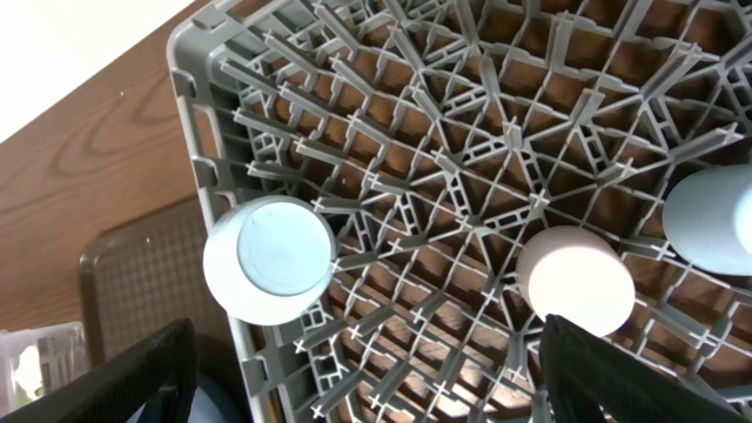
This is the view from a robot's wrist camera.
Q: does the light-blue cup near 709,201 fall within 11 cm of gripper tips
Return a boolean.
A: False
